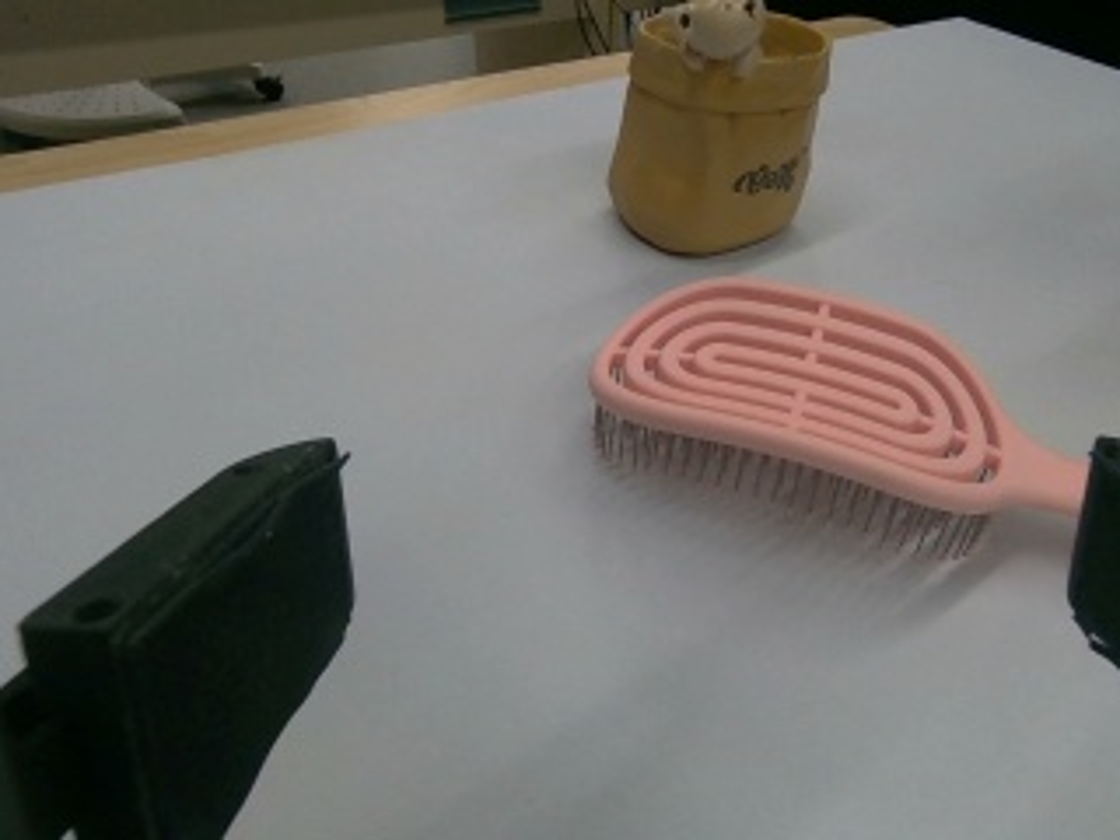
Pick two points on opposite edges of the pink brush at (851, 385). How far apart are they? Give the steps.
True size ≈ 6.3 cm
Edges: (815, 510), (875, 308)
Apparent size = √((875 - 815)² + (510 - 308)²) = 211 px
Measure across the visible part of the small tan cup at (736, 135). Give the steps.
True size ≈ 7.6 cm
Edges: (624, 114), (810, 149)
Apparent size = √((810 - 624)² + (149 - 114)²) = 189 px
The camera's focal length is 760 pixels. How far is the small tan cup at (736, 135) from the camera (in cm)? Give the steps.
Distance from the camera = focal length · true size / apparent size = 760 · 7.6 / 189 = 30.6 cm
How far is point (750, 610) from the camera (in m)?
0.191
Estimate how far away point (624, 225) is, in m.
0.333
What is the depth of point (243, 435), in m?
0.225
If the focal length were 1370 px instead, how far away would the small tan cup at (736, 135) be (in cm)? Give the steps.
Distance from the camera = focal length · true size / apparent size = 1370 · 7.6 / 189 = 55.1 cm
